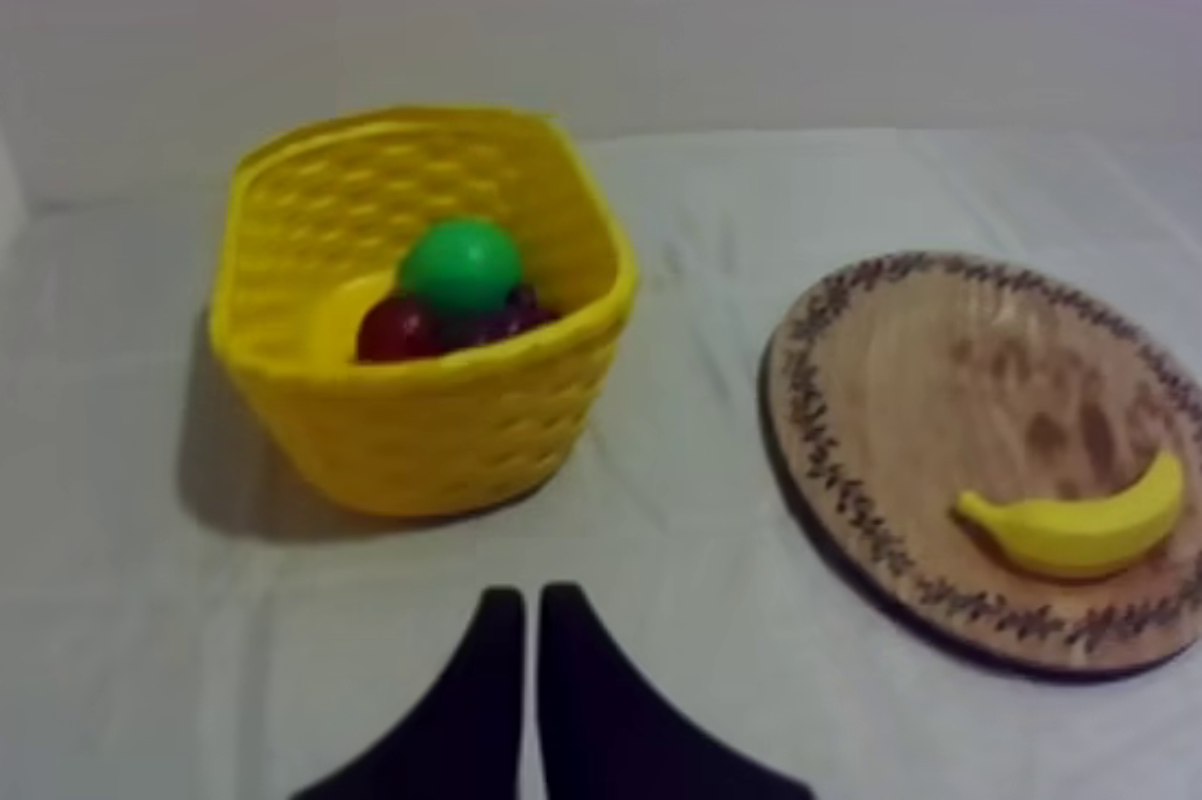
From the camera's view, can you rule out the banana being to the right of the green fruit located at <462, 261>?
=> No.
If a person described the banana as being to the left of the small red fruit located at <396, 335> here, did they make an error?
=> Yes.
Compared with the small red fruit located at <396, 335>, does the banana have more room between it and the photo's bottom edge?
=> No.
